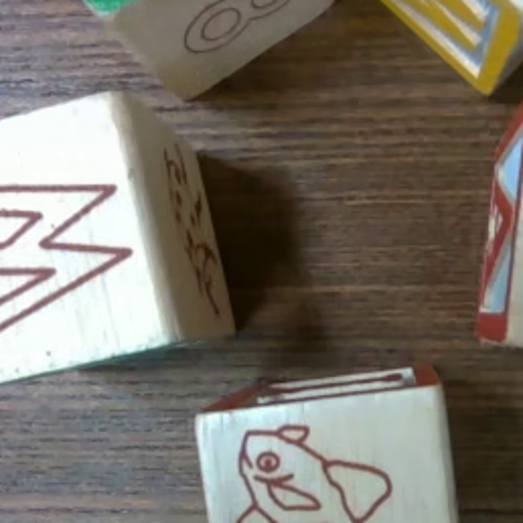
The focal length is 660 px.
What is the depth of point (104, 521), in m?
0.111
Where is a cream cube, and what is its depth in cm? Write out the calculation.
Location: (59, 193)
Endpoints: (38, 113), (95, 362)
Size in the image = √((95 − 38)² + (362 − 113)²) = 255 px
Physical size ≈ 2.9 cm
Distance = focal length × physical size ÷ size in the image = 660 × 2.9 ÷ 255 = 7.5 cm
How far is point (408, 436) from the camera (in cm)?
7.9
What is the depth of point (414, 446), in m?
0.079
